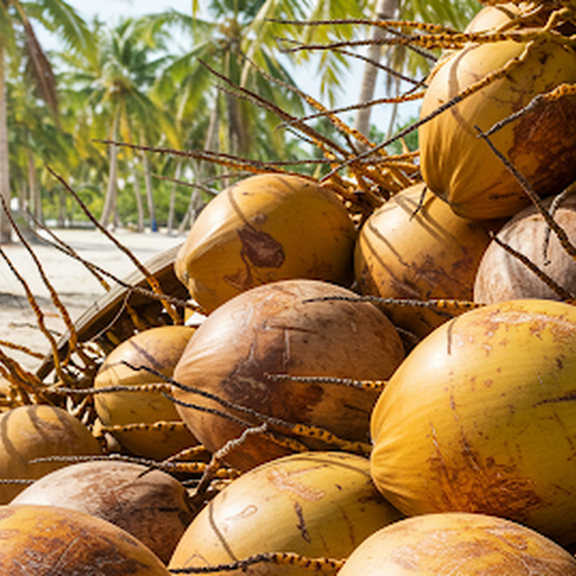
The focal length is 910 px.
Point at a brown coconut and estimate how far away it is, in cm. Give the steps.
Location: (284, 350)
Edge pixels: (178, 407), (394, 328)
Size in the image = √((394 - 178)² + (407 - 328)²) = 230 px
Real size ≈ 22.1 cm
Distance from the camera = focal length × real size / size in the image = 910 × 22.1 / 230 = 87.4 cm
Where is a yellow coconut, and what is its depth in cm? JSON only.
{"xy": [521, 421], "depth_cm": 66.5}
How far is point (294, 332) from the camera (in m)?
0.876
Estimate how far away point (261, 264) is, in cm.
107.6
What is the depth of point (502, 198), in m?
0.918
